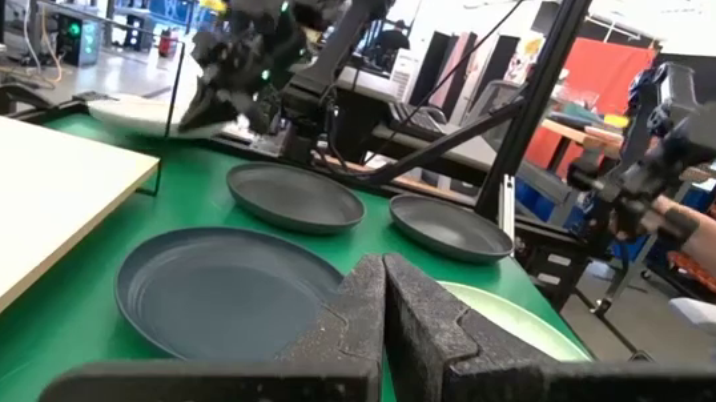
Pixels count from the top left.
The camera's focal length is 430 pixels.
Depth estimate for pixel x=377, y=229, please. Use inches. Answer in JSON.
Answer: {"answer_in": 24}
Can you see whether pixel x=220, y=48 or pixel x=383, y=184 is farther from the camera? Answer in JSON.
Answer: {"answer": "pixel x=383, y=184"}
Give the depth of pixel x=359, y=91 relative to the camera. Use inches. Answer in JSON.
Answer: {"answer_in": 39}
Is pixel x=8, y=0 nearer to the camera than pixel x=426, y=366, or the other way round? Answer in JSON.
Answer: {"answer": "pixel x=426, y=366"}
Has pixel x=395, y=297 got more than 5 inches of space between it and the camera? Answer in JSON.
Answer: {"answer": false}
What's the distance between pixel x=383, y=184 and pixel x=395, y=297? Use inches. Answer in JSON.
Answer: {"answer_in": 27}
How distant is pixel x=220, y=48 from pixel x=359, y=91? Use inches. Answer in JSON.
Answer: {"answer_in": 20}
